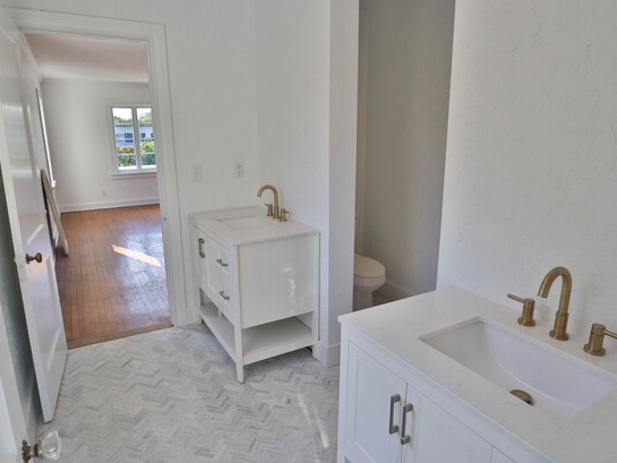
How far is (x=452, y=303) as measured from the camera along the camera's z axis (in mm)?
1515

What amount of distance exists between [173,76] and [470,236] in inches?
85.7

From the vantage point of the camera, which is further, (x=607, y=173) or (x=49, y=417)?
(x=49, y=417)

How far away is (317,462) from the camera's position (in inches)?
71.0

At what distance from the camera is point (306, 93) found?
240 centimetres

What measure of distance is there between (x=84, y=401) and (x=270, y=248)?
4.21ft

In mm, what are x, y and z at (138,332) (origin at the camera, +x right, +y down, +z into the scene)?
(-1222, 726, 2987)

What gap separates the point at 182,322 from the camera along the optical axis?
10.1 feet

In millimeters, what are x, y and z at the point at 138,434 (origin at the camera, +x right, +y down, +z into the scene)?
(-814, 972, 1994)

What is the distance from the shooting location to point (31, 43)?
4263 millimetres

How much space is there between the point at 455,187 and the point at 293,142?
1262mm

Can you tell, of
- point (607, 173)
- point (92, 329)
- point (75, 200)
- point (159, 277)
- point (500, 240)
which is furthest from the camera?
point (75, 200)

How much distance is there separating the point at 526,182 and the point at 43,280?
2.34m

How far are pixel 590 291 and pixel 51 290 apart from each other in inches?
102

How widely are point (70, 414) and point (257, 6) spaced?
8.92 feet

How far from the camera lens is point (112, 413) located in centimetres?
214

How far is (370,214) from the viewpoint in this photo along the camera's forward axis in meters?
3.60

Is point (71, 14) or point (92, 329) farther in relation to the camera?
point (92, 329)

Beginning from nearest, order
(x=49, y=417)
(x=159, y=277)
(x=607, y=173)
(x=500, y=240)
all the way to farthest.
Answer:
(x=607, y=173) → (x=500, y=240) → (x=49, y=417) → (x=159, y=277)

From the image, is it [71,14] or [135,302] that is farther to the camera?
[135,302]

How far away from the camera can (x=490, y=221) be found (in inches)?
58.6

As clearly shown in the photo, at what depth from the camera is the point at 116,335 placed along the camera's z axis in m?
2.95

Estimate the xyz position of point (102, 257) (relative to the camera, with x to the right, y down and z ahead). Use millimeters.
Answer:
(-2430, 307, 4890)
